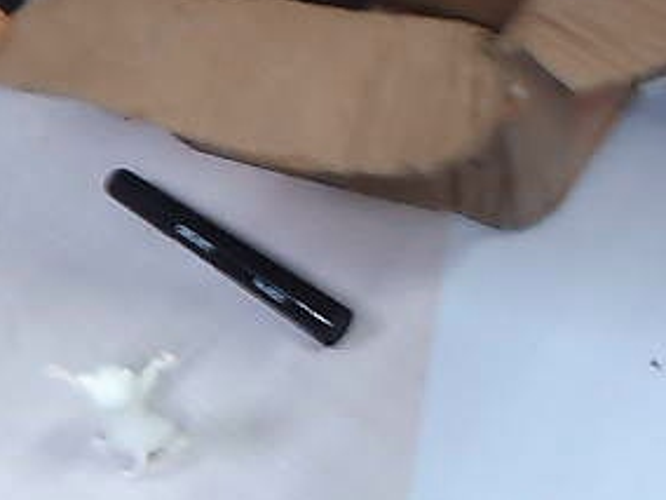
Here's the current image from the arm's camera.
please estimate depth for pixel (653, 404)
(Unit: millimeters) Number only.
405
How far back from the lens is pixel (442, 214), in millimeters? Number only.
477
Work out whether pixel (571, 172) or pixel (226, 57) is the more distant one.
pixel (571, 172)
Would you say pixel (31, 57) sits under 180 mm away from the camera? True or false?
false
